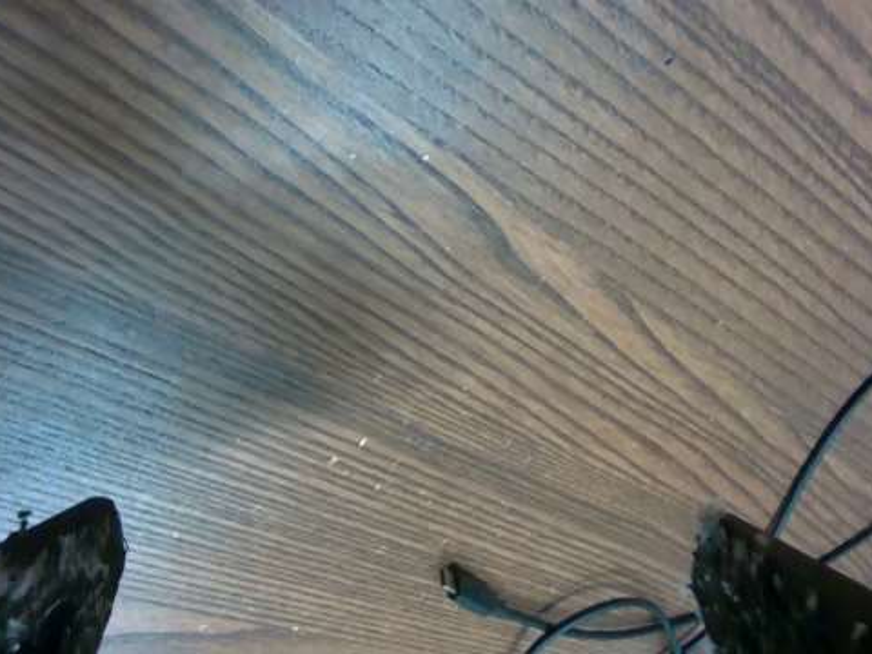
Does the direction the gripper faces take it within 2 inches of the small plug?
A. Yes B. No
B
How far forward, along the gripper's axis, is the small plug from the tips of the jaws?
A. 9.9 inches B. 3.6 inches C. 5.9 inches D. 16.4 inches
B
